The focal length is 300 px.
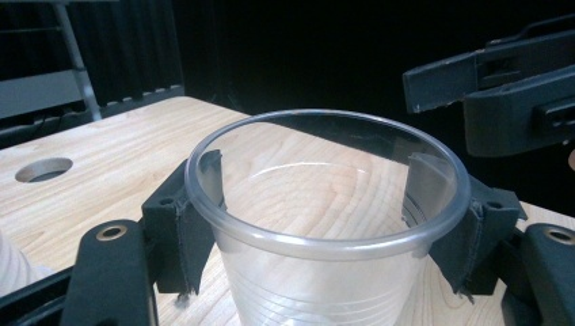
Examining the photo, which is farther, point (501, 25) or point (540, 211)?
point (501, 25)

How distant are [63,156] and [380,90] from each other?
741 millimetres

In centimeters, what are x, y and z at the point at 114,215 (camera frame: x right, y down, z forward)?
(-15.2, 4.6, 25.7)

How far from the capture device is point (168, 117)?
44.5 centimetres

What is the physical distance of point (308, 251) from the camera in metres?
0.056

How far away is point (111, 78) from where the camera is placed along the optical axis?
196.4 centimetres

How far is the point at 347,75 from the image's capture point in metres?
0.890

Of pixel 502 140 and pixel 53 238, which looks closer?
pixel 502 140

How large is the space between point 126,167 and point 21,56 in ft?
6.002

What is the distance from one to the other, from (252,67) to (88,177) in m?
1.001

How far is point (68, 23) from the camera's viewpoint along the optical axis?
1.256 metres

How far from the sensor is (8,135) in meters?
1.610

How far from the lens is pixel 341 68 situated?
2.964 ft

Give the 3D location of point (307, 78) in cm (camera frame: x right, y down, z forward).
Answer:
(6.7, -29.5, 102.1)

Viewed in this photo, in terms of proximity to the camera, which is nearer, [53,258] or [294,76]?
[53,258]

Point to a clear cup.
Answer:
(326, 270)

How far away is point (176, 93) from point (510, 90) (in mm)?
2442

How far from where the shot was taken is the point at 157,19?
6.740 feet
